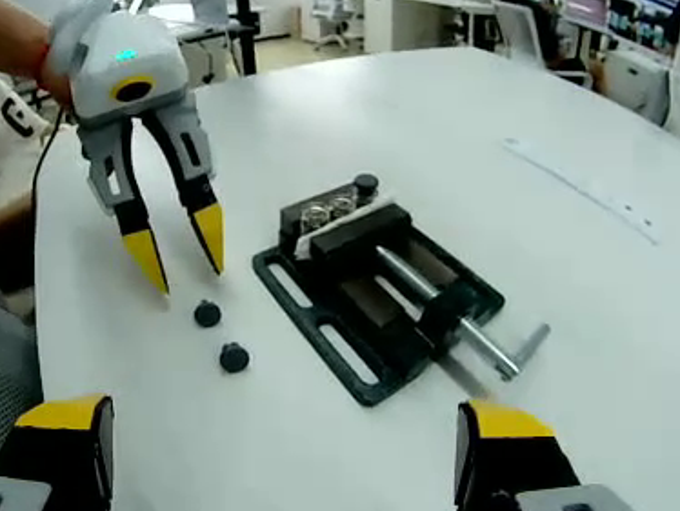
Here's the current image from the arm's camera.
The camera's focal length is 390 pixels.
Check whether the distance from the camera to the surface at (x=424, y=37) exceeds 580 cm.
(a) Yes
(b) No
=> (b)
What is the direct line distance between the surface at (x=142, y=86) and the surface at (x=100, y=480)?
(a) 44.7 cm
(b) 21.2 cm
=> (b)
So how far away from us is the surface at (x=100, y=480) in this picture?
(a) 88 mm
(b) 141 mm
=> (a)
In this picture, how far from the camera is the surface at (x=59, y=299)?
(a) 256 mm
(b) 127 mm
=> (a)
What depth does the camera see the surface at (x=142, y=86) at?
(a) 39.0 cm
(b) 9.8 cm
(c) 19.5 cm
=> (c)
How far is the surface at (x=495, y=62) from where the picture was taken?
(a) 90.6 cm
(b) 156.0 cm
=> (a)
